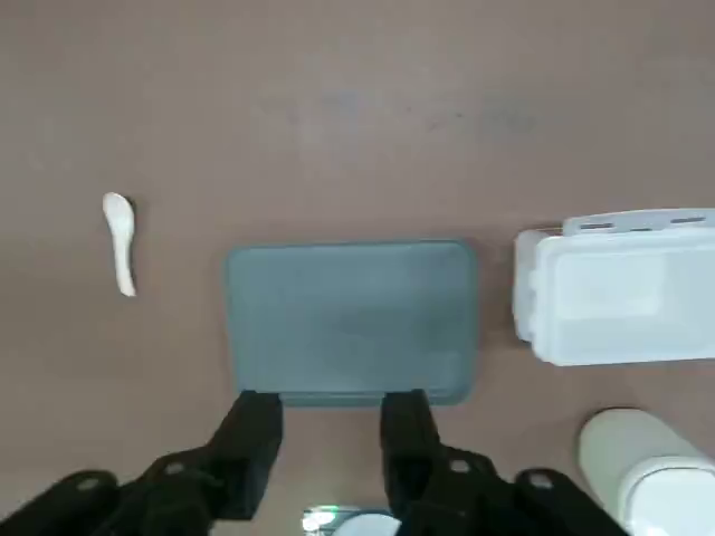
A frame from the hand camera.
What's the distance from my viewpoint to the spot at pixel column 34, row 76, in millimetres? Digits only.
564
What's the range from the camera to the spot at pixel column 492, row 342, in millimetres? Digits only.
623
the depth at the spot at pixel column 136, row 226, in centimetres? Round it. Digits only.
61
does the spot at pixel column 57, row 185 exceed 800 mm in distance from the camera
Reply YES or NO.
NO
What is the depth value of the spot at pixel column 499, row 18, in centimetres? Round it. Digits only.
52
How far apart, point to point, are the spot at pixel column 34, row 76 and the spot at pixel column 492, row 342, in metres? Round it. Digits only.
0.72
